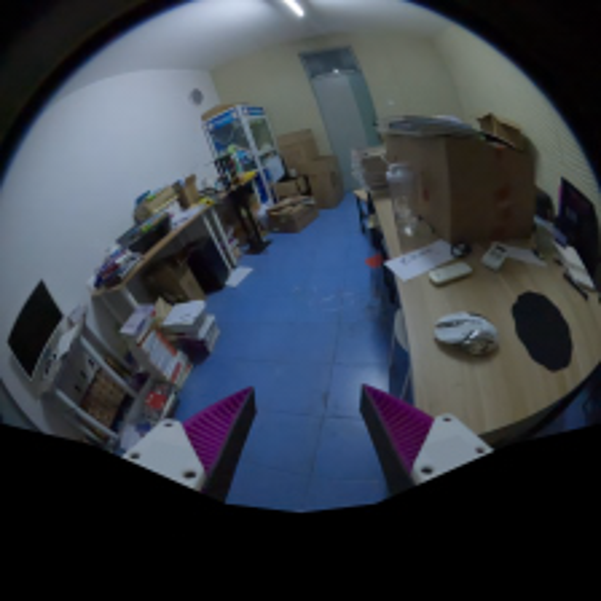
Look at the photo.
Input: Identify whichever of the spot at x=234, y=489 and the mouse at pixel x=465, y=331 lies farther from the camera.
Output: The spot at x=234, y=489.
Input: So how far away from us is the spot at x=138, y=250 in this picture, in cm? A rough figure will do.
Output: 135 centimeters.
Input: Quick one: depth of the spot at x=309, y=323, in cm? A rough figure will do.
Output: 153 centimeters.
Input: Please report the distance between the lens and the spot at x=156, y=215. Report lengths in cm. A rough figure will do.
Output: 161 centimeters.
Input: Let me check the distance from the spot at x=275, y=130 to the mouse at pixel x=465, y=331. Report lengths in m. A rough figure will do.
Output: 4.05 meters.
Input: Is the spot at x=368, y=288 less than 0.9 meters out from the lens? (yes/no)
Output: No.
